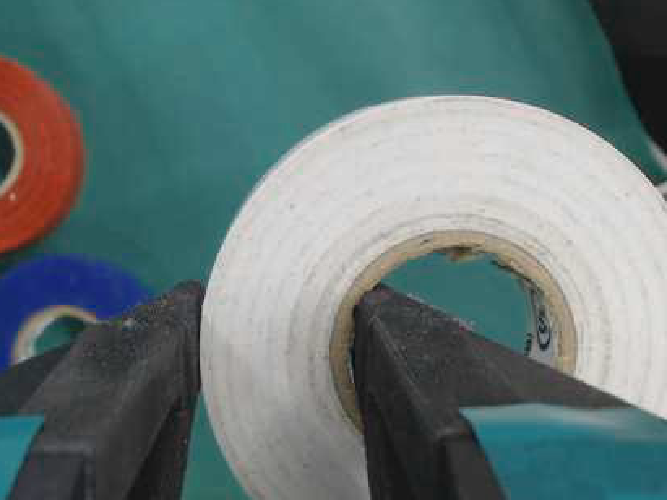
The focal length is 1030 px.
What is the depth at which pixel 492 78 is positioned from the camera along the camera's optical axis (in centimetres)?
39.9

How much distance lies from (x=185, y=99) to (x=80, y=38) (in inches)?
1.89

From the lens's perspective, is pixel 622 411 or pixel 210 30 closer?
pixel 622 411

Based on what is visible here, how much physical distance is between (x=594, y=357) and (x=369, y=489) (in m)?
0.036

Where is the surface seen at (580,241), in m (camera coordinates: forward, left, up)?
(0.145, -0.034, 0.001)

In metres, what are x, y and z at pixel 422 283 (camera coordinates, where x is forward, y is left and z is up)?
(0.396, -0.034, -0.013)

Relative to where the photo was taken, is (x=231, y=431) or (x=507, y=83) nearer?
(x=231, y=431)

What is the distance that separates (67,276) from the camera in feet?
1.235

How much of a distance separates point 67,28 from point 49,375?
1.019 ft

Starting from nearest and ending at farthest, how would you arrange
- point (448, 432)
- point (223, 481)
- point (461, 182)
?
point (448, 432) → point (461, 182) → point (223, 481)

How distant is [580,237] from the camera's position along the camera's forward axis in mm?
145

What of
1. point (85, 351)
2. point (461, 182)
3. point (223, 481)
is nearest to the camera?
point (85, 351)

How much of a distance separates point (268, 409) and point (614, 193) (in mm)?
57

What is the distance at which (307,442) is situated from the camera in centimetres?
15.1

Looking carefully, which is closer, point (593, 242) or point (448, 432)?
point (448, 432)

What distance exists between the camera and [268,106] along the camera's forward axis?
1.307ft

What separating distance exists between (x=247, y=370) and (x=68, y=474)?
62 millimetres

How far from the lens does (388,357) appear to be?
12.1 centimetres

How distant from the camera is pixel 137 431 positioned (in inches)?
4.39

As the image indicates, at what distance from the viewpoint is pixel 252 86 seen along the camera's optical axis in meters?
0.398

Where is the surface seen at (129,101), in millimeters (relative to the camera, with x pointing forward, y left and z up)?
(398, 79, 58)

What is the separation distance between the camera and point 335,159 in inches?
5.73

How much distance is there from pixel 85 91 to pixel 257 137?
69 mm
